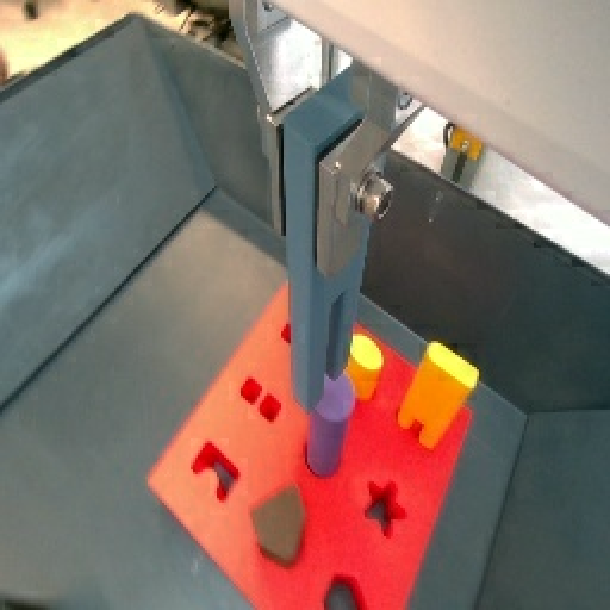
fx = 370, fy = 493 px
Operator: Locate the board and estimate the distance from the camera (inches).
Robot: x=227, y=411, 15 in
